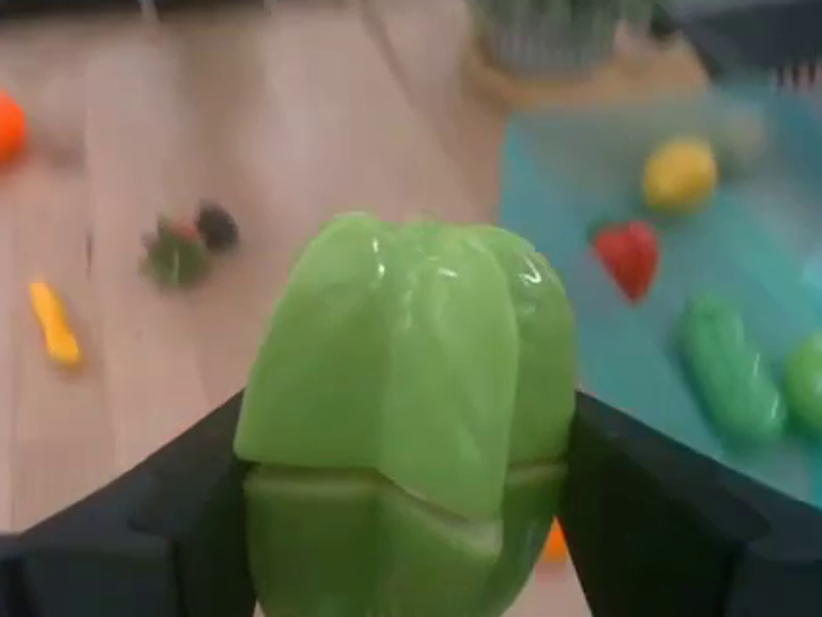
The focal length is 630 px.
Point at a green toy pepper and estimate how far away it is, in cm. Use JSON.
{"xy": [406, 439], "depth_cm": 7.8}
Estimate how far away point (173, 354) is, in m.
0.33
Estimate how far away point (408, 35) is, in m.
0.54
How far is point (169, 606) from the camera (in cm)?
6.1
